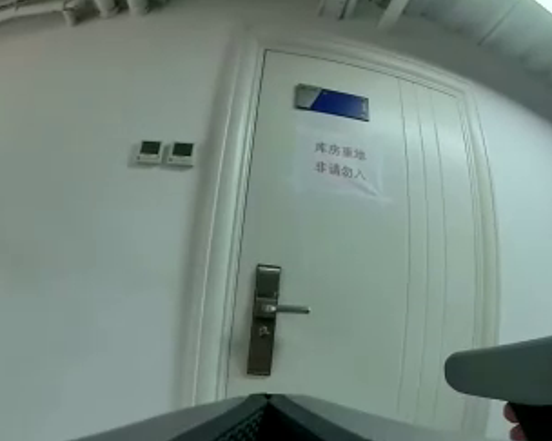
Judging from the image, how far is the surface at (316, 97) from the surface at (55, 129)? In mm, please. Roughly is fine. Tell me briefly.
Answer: Straight line: 978 millimetres.
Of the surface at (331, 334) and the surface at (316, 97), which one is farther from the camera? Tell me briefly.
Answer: the surface at (316, 97)
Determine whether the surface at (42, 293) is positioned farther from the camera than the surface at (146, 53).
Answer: no
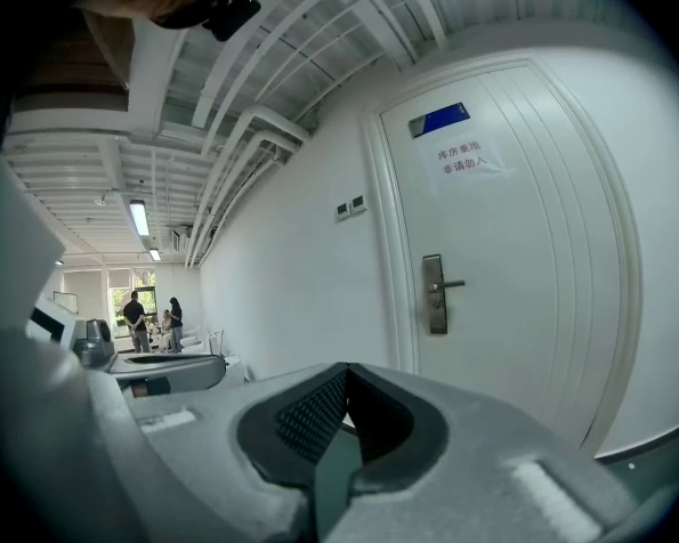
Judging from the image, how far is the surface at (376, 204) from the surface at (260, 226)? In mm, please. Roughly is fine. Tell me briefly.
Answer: Straight line: 1276 millimetres.
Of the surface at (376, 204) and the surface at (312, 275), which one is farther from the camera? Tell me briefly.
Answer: the surface at (312, 275)
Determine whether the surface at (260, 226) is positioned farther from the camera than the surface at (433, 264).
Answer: yes
